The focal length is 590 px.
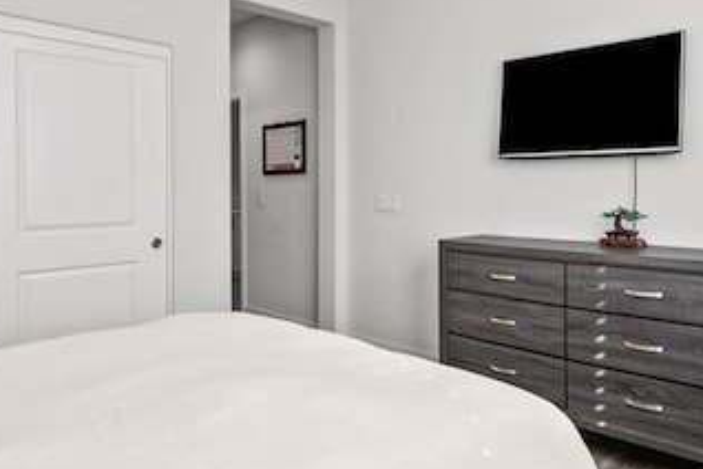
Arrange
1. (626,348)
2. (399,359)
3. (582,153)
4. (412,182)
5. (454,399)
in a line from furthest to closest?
(412,182) → (582,153) → (626,348) → (399,359) → (454,399)

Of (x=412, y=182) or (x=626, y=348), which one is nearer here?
(x=626, y=348)

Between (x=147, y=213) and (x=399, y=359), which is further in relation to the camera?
(x=147, y=213)

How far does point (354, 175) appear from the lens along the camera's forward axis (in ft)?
14.1

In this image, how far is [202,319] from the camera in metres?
2.19

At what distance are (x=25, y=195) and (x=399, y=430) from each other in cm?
255

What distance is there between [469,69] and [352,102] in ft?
3.48

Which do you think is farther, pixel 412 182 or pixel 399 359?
pixel 412 182

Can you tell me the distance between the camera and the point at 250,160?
533cm

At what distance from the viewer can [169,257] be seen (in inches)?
138

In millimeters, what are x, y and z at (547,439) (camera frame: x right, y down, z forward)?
(442, 452, 1336)

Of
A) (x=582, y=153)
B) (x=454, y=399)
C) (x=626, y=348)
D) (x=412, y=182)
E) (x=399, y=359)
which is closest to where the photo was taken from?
(x=454, y=399)

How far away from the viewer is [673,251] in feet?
8.35

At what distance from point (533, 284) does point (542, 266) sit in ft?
0.31

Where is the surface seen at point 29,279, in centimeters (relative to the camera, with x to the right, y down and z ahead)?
(-157, 21, 306)

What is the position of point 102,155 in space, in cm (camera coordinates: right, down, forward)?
(-131, -43, 323)

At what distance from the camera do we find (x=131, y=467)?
42.6 inches

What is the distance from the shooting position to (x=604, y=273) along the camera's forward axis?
247 centimetres

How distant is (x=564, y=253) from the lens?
8.53ft

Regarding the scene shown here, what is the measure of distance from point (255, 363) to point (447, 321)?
1.64m

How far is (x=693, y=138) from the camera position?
2.59 m

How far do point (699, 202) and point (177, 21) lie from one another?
2.95m

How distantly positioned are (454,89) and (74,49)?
213cm
